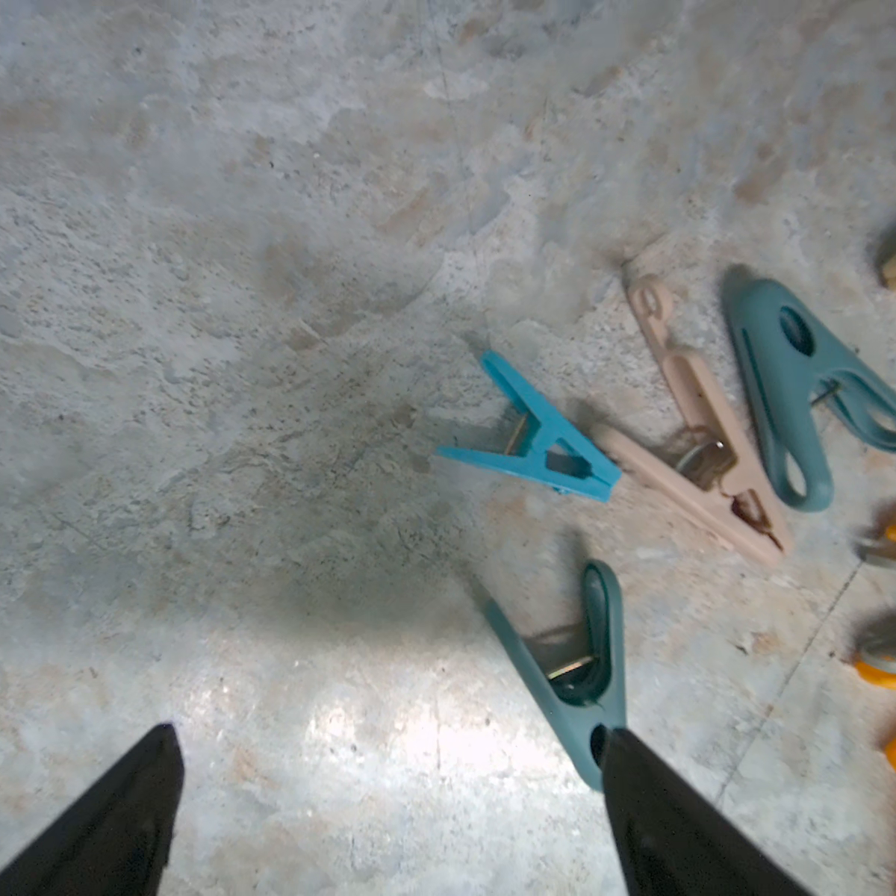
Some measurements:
**If the skewed dark teal plastic clothespin @ [801, 368] had been mistakenly moved to exactly where the blue clothespin @ [582, 474] is, which way would it need to go back in the image, right or left?**
right

**If the picture were gradually cropped from its left side, which of the skewed dark teal plastic clothespin @ [801, 368] or the blue clothespin @ [582, 474] would survive longer?**
the skewed dark teal plastic clothespin

